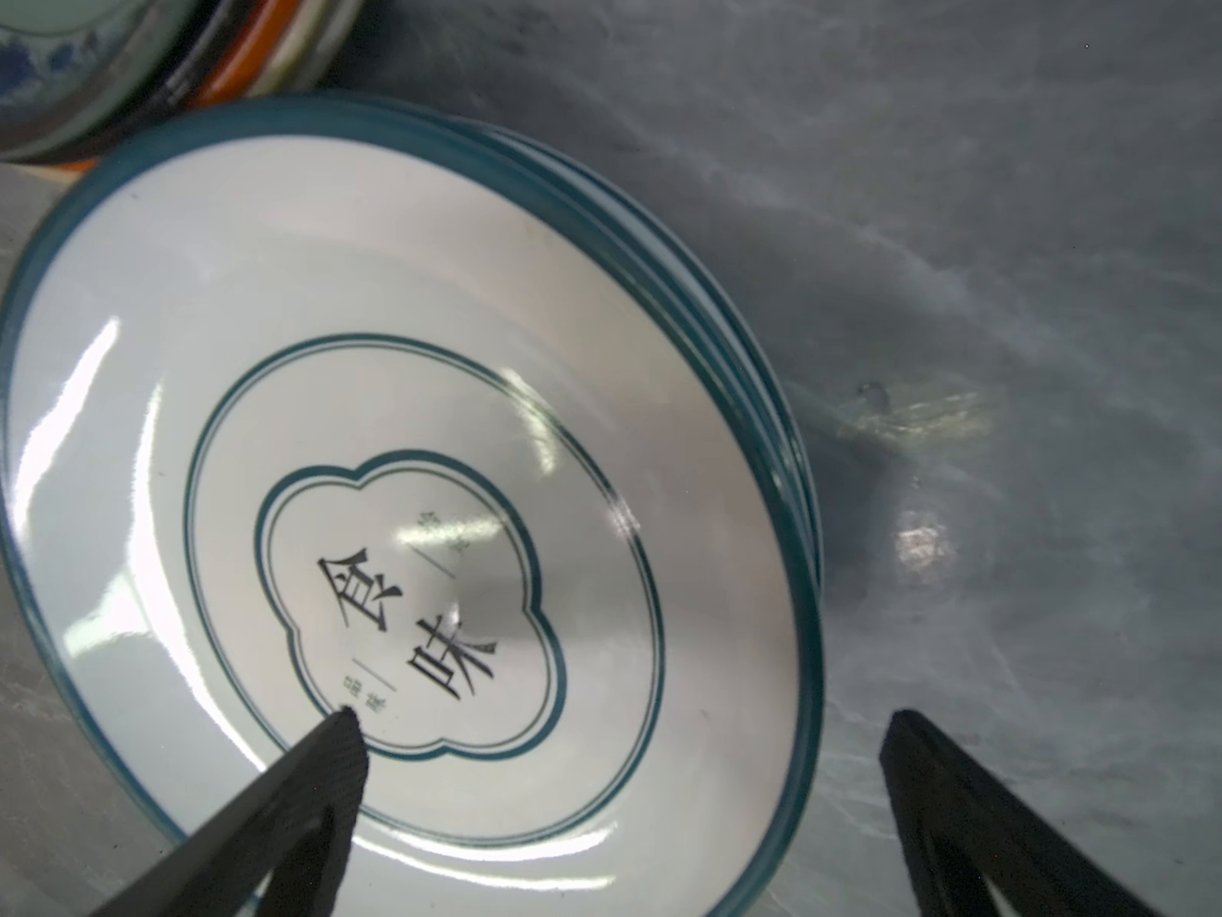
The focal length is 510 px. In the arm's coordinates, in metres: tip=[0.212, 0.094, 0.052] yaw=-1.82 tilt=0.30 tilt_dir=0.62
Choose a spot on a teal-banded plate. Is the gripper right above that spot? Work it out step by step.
Teal-banded plate: at (392, 447)
Where the gripper would land: (636, 702)
Offset right in the image ≈ -0.052 m
Offset up in the image ≈ 0.046 m
Image right, in the arm's axes = (cos(yaw), sin(yaw)) = (cos(-1.82), sin(-1.82)) = (-0.247, -0.969)
Image up, in the arm's axes = (-sin(yaw), cos(yaw)) = (0.969, -0.247)
Move = offset right × image right + offset up × image up = -0.052 × (-0.247, -0.969) + 0.046 × (0.969, -0.247) = (0.057, 0.039) m
New position = tip + move = (0.212, 0.094) + (0.057, 0.039) = (0.269, 0.133) m
Length of the move = √(0.057² + 0.039²) = 0.069 m
Lined up (within 0.02 m)? 0.069 ≥ 0.02, so no
